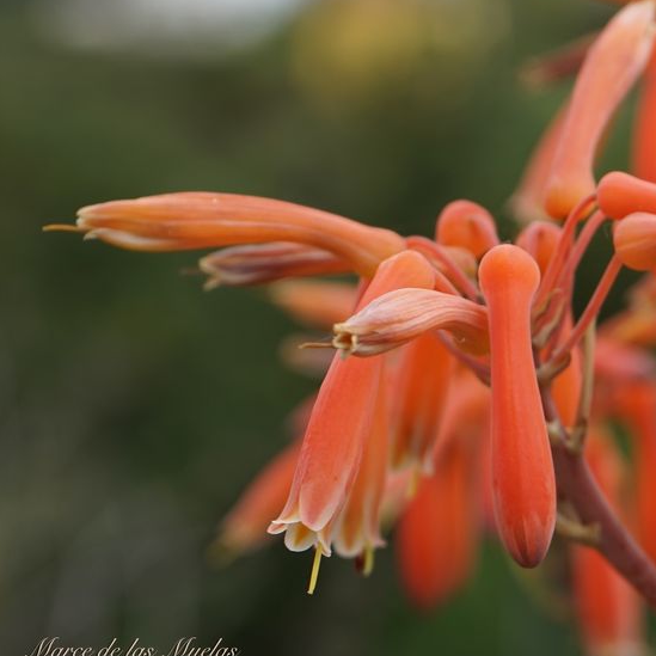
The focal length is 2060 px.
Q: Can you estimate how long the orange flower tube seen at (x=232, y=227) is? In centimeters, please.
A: Approximately 3.2 centimeters.
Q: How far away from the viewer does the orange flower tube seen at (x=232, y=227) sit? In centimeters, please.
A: Approximately 20.2 centimeters.
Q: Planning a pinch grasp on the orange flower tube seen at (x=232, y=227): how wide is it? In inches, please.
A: Approximately 0.2 inches.
